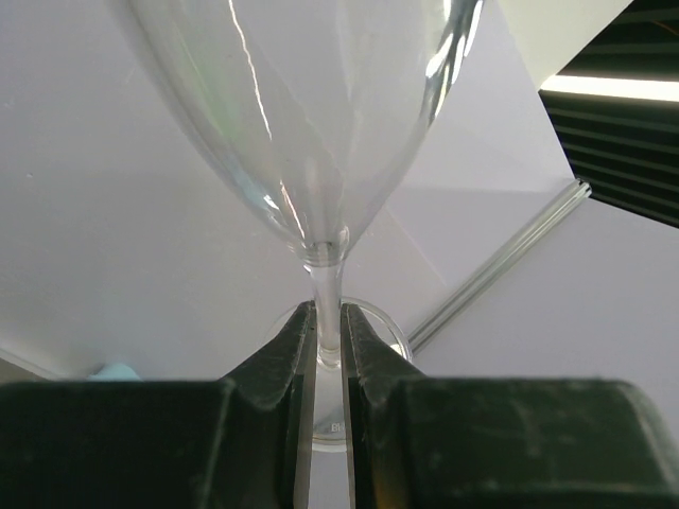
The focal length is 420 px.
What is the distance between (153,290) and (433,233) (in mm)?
522

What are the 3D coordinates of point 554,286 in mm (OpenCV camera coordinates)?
(429, 54, 806)

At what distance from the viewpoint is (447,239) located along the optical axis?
0.843 metres

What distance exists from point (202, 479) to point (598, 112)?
2.836m

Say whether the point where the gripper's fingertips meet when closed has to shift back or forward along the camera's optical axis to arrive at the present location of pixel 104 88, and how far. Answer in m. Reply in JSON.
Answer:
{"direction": "forward", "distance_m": 0.387}

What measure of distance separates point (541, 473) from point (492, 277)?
36.47 inches

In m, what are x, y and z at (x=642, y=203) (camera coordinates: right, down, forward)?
(1.885, -0.344, 2.519)

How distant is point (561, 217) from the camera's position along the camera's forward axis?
0.895 m

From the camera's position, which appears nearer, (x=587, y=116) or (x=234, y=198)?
(x=234, y=198)

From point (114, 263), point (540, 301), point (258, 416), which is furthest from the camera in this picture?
point (540, 301)

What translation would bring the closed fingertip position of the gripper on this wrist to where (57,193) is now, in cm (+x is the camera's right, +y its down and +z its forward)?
(-37.7, -10.8, 41.8)

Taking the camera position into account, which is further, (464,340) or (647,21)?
(647,21)

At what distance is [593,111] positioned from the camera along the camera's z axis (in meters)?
2.326

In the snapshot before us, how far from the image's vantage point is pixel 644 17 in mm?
1800

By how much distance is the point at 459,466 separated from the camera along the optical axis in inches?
1.17

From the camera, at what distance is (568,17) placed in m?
0.840

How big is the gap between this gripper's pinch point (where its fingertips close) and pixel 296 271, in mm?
608

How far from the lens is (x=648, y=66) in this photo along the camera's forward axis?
1.916 meters

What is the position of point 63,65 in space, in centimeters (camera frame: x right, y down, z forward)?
(-33.6, -24.1, 51.1)

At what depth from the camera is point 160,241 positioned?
644 millimetres

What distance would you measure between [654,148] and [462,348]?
2113 mm

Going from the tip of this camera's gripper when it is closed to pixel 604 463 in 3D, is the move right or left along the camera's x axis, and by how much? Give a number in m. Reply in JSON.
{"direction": "right", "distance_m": 0.022}

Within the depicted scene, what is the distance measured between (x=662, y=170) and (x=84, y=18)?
2.730 meters

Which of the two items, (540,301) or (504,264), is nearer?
(540,301)

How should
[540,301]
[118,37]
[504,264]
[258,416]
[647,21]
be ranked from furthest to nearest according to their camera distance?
[647,21]
[504,264]
[540,301]
[118,37]
[258,416]

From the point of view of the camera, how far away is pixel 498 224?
2.874 ft

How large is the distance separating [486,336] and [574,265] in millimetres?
220
